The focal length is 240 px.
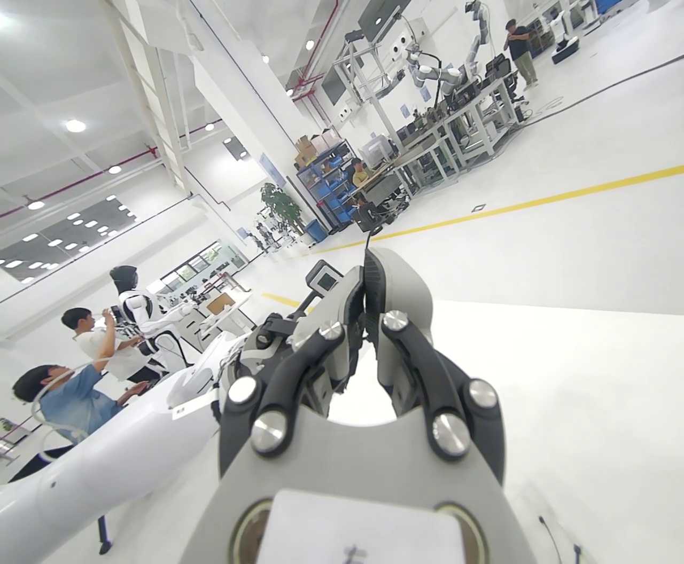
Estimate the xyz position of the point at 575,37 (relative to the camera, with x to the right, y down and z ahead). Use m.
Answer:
(3.832, -4.059, 4.254)

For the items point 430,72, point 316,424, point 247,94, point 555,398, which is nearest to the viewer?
point 316,424

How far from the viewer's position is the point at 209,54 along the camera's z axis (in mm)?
3998

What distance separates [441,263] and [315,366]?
211.7 cm

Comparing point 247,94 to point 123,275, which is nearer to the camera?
point 123,275

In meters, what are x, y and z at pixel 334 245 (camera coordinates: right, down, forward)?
(-0.539, -0.337, 4.593)

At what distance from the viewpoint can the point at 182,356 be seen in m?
2.290

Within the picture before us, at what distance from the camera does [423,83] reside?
3.107 meters

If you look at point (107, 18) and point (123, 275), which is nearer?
point (123, 275)

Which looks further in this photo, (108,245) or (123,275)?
(108,245)

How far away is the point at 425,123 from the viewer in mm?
3734

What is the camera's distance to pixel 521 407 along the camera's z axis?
0.332 meters

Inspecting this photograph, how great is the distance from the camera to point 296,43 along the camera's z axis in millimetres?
5374

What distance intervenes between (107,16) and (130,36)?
325 mm

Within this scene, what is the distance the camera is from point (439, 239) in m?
2.422

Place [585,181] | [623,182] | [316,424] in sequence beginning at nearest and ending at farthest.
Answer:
1. [316,424]
2. [623,182]
3. [585,181]

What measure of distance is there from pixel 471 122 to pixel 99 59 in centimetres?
584.4

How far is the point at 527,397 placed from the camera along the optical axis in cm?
33.8

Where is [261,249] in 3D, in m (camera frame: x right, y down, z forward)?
(-2.621, -0.373, 6.142)

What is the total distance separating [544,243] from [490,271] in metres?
0.360

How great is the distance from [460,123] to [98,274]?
7.202 m

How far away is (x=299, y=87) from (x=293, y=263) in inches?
183.10

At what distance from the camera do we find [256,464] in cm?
5.4
